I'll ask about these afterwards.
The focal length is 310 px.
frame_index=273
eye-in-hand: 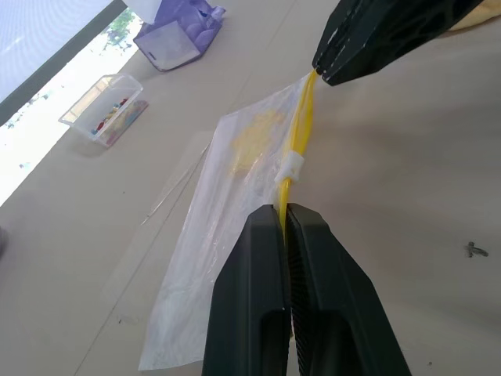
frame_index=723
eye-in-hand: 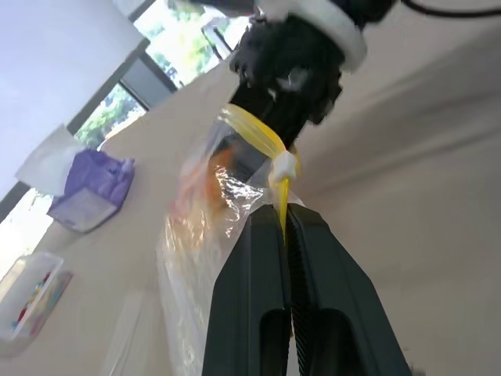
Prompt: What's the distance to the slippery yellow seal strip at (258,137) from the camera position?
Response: 14.7 centimetres.

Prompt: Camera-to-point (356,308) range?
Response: 6.0 centimetres.

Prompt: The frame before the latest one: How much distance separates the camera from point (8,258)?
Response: 33.1 centimetres.

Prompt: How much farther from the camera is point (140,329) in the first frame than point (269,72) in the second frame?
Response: 3.3 centimetres.

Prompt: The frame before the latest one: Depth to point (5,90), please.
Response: 59.1 centimetres.

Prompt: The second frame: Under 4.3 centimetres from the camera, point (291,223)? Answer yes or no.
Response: No.

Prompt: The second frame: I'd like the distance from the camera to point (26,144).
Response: 73.0 centimetres.

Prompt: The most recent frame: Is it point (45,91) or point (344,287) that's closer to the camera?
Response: Point (344,287).

